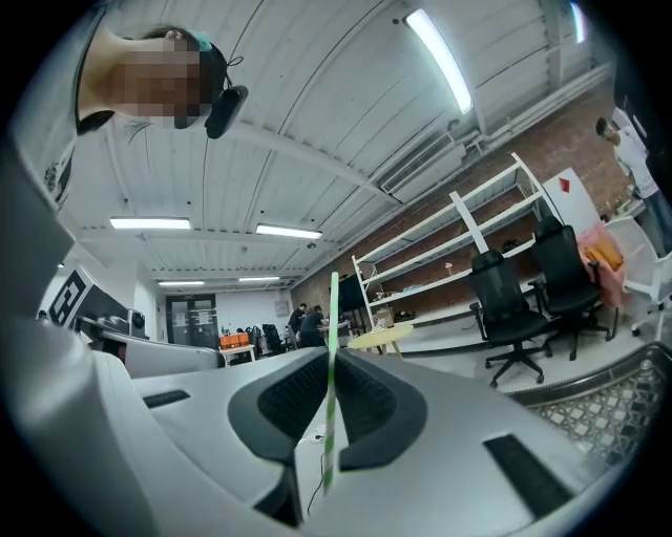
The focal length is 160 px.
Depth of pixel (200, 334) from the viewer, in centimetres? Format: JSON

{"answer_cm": 366.6}

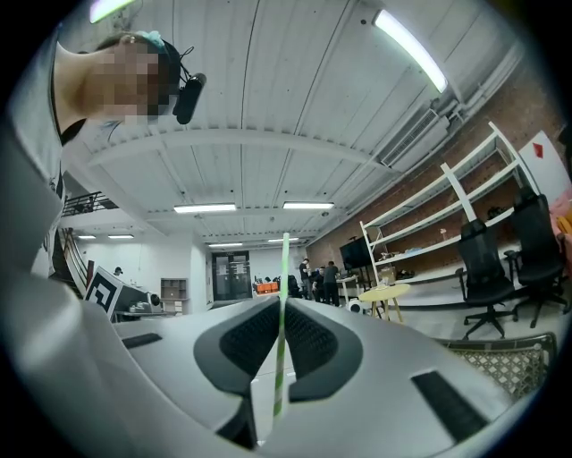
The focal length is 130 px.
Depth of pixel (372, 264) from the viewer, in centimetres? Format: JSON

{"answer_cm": 259.9}

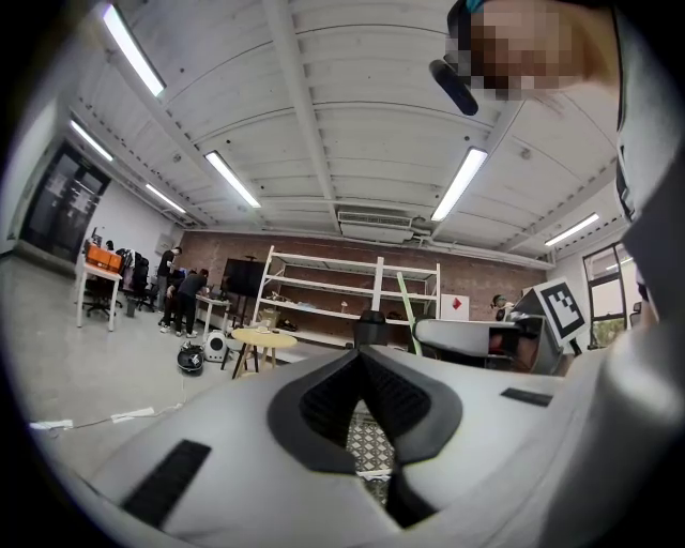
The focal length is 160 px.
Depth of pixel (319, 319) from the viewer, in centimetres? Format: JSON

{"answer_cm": 277.6}

